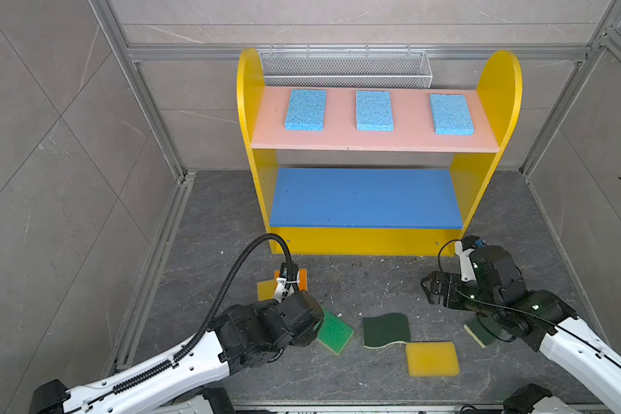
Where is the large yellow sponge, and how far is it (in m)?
(423, 359), 0.828 m
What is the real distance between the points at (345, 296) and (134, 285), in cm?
59.4
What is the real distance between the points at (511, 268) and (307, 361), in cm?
50.7
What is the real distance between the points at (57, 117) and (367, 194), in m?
0.71
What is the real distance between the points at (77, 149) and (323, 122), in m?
0.54
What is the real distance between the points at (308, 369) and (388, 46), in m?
0.81
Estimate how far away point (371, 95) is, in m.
0.80
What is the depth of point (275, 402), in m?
0.80
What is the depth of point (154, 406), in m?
0.46
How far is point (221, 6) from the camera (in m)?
0.86
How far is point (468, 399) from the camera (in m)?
0.80
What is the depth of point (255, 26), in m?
0.89
